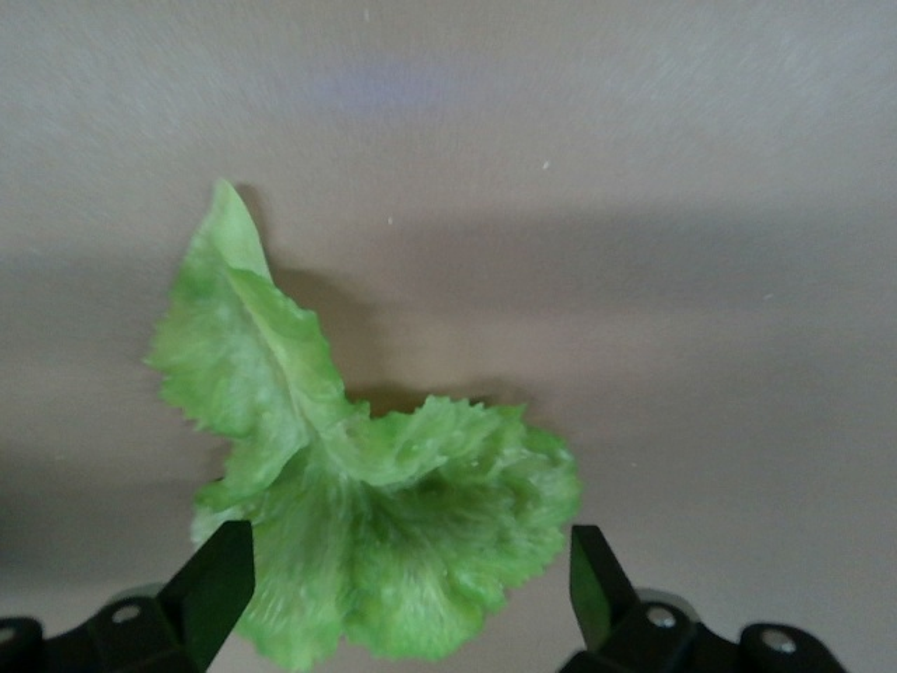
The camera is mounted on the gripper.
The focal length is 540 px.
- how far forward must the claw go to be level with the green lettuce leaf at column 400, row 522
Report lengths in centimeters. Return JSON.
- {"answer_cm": 1.9}
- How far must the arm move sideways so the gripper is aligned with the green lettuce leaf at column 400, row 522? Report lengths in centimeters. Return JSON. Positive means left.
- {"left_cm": 0.7}
